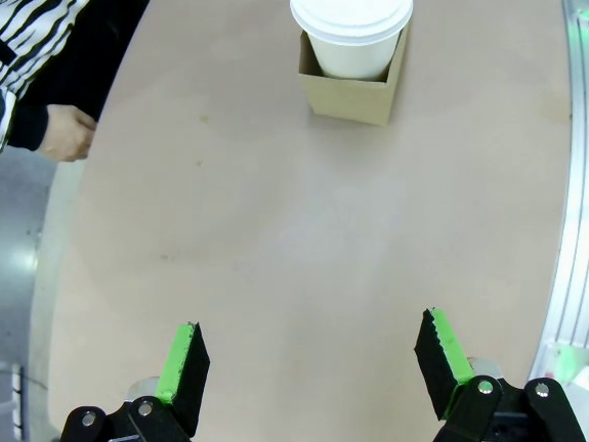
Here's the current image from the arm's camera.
What depth does the camera see the point at column 43, row 323 at? Answer in centimeters. A rough figure will do. Reply in plain English.

Looking through the camera, the point at column 43, row 323 is about 157 centimetres away.

What depth does the camera see the point at column 513, row 136 at? Answer in centimeters. A rough figure will do. Reply in plain English.

Looking through the camera, the point at column 513, row 136 is about 36 centimetres away.

What depth does the camera see the point at column 232, row 409 at? Answer in centimeters. A rough figure will do. Reply in plain English.

Looking through the camera, the point at column 232, row 409 is about 38 centimetres away.

What depth does the camera see the point at column 22, row 278 at? Answer in centimeters. A rough figure will do. Reply in plain English.

Looking through the camera, the point at column 22, row 278 is about 163 centimetres away.

What depth does the camera see the point at column 530, row 312 at? Answer in centimeters. A rough figure will do. Reply in plain English.

Looking through the camera, the point at column 530, row 312 is about 33 centimetres away.

What depth does the camera see the point at column 210, row 268 at? Answer in centimeters. A rough figure will do. Reply in plain English.

Looking through the camera, the point at column 210, row 268 is about 41 centimetres away.

Distance, the point at column 22, row 278 to the point at column 513, row 136? Answer in centimeters. A rough figure will do. Reply in plain English.

The vector from the point at column 22, row 278 to the point at column 513, row 136 has a length of 219 centimetres.

What depth would a depth sensor at the camera report for the point at column 373, row 398? Answer in centimeters. A rough figure will do. Reply in plain English.

The estimated depth of the point at column 373, row 398 from the camera is 35 centimetres.

